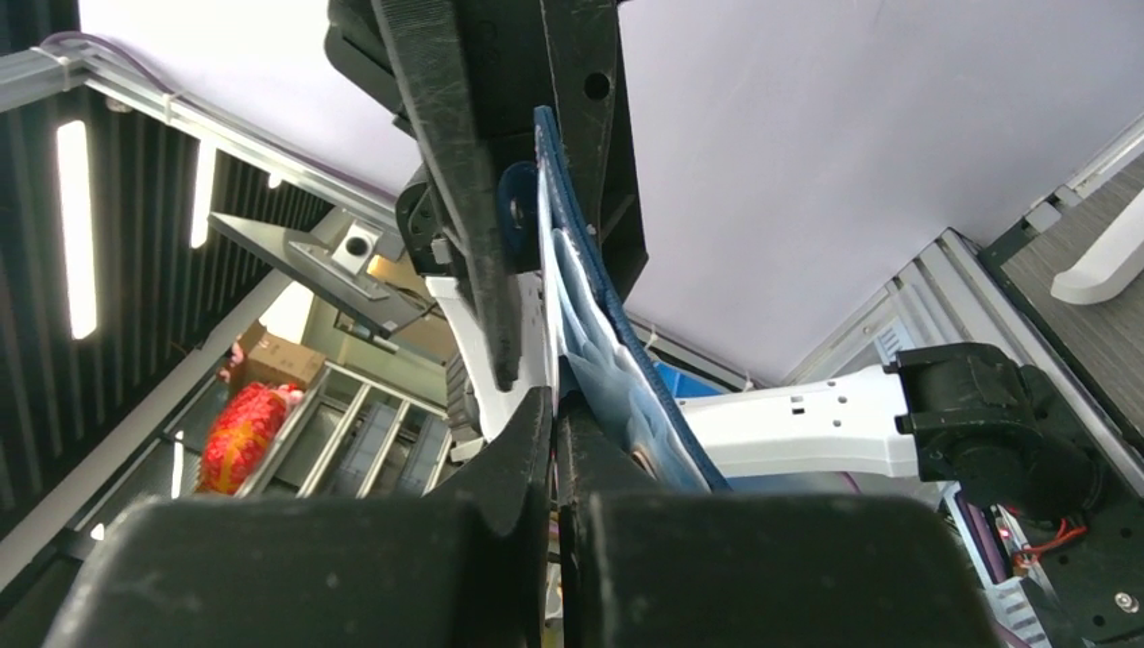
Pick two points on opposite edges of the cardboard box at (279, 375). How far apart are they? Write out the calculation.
Physical size ≈ 45.0 cm
Endpoints: (245, 358), (307, 389)
Size in the image = √((307 − 245)² + (389 − 358)²) = 69 px
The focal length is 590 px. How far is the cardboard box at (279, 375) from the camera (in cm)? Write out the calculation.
Distance from the camera = focal length × physical size / size in the image = 590 × 45.0 / 69 = 384.8 cm
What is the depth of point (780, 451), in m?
0.40
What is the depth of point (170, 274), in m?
3.43
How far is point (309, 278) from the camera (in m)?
0.57
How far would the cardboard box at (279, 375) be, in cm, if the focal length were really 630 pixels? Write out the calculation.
Distance from the camera = focal length × physical size / size in the image = 630 × 45.0 / 69 = 410.9 cm
